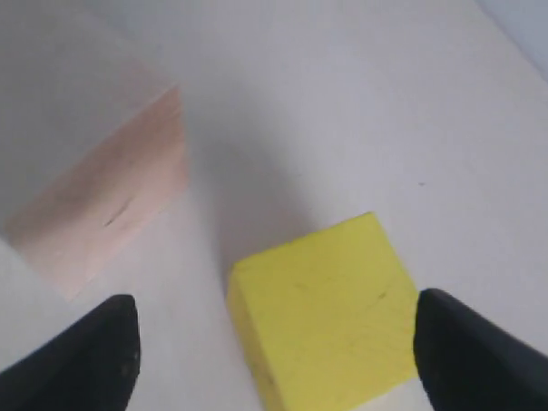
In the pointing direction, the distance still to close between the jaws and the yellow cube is 0.029 metres.
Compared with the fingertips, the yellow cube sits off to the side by 0.016 metres to the right.
